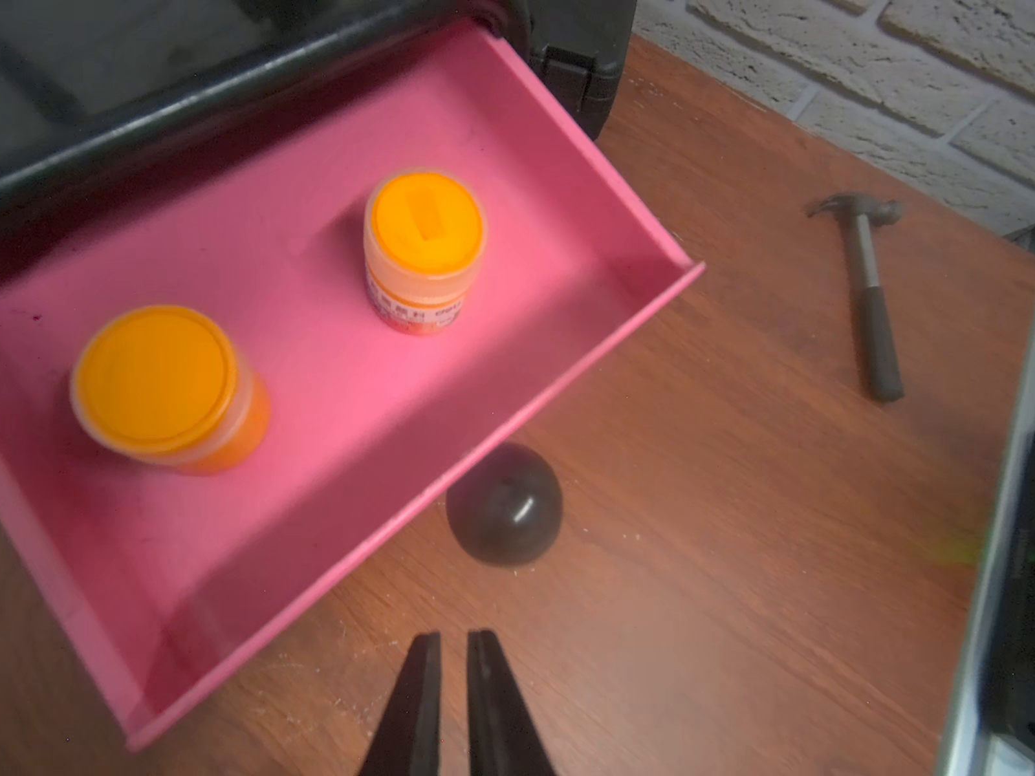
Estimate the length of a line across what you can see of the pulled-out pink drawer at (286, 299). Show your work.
True size ≈ 20.5 cm
Edge pixels: (9, 535), (540, 83)
Size in the image = √((540 - 9)² + (535 - 83)²) = 697 px
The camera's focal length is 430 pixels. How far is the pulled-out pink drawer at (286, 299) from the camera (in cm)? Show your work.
Depth = focal length · true size / size in the image = 430 · 20.5 / 697 = 12.6 cm
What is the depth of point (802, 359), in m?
0.29
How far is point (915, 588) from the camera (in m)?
0.25
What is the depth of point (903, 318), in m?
0.31
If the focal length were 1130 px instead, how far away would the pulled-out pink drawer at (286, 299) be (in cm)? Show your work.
Depth = focal length · true size / size in the image = 1130 · 20.5 / 697 = 33.2 cm
